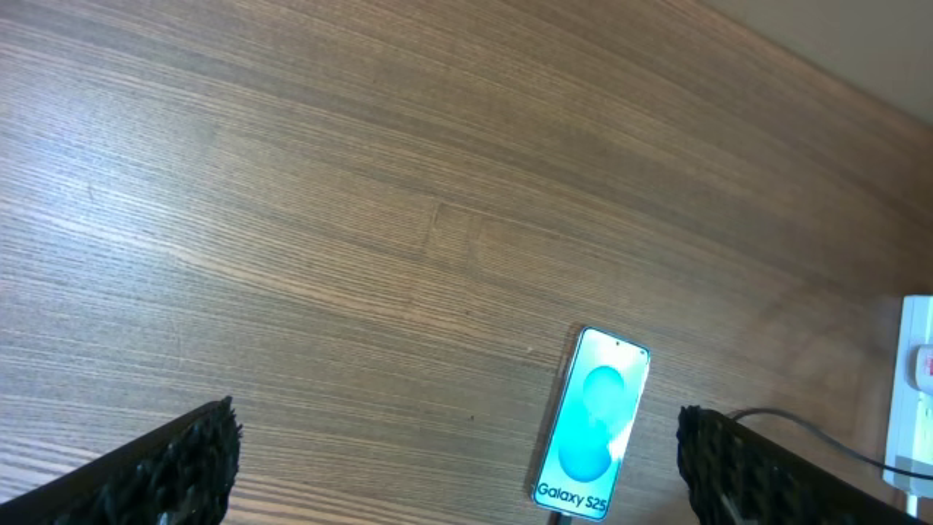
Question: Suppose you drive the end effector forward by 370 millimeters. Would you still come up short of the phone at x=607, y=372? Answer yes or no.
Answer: no

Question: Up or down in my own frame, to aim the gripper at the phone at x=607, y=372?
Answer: down

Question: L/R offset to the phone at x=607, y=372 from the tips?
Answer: right by 116 millimeters

